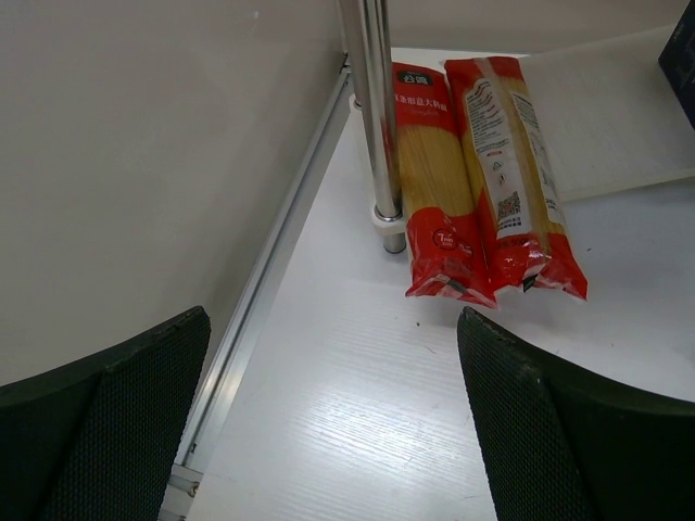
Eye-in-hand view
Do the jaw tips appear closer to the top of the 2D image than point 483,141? Nope.
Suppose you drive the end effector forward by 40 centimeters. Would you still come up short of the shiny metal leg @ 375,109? Nope.
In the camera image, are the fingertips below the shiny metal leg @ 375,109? Yep.
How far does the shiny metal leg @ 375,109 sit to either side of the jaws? 2.4 centimeters to the right, roughly.
